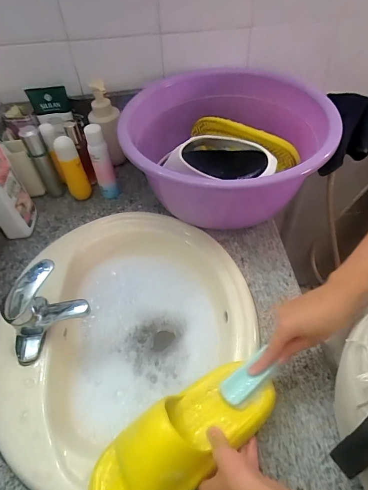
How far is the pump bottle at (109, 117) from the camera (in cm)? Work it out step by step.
Edges: (94, 80), (119, 165)
Physical span ≈ 21.5 cm
Span in the image = sqrt((119 - 94)^2 + (165 - 80)^2) = 89 px
Focal length ≈ 330 px
Depth = focal length * physical span / span in the image = 330 * 21.5 / 89 = 79.7 cm
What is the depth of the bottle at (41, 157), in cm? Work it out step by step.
Edges: (25, 126), (59, 197)
Physical span ≈ 17.7 cm
Span in the image = sqrt((59 - 25)^2 + (197 - 126)^2) = 79 px
Depth = focal length * physical span / span in the image = 330 * 17.7 / 79 = 73.9 cm
